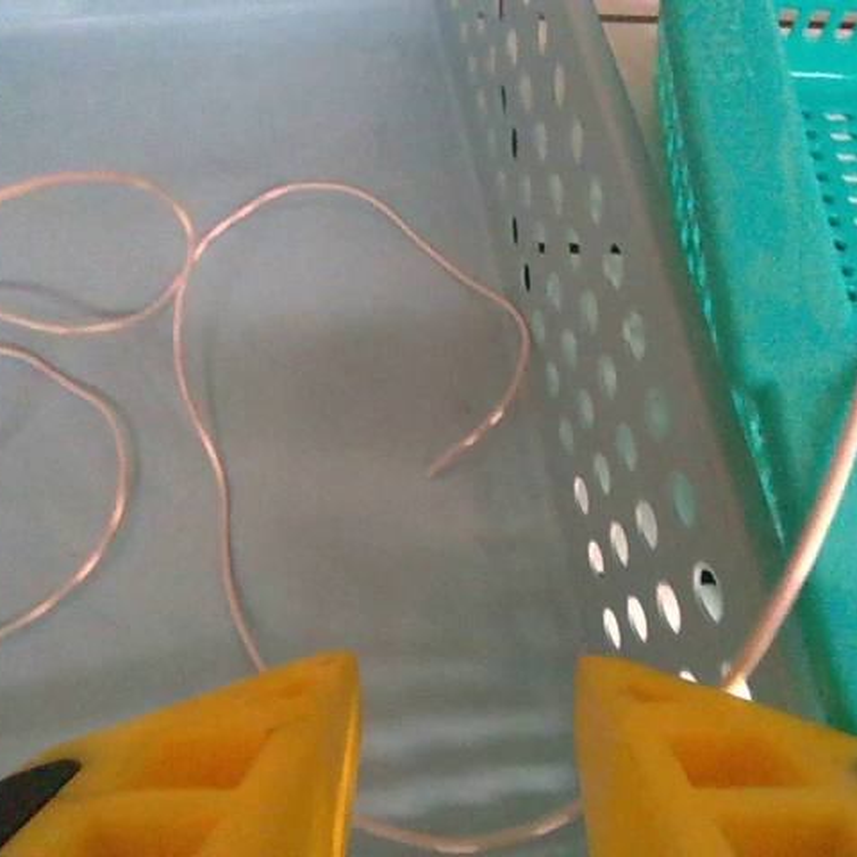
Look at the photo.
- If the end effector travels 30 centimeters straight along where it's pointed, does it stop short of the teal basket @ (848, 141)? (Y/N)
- N
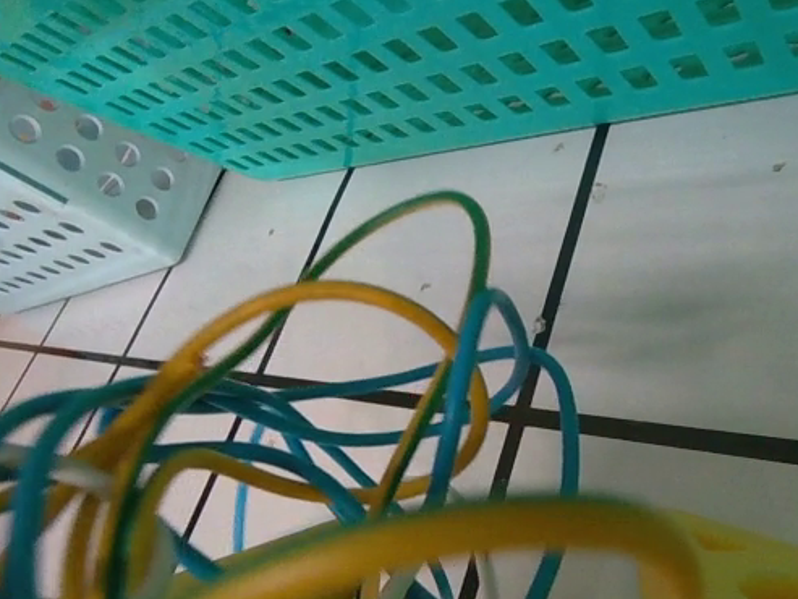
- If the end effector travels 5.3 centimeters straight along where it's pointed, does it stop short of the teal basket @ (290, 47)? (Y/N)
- Y
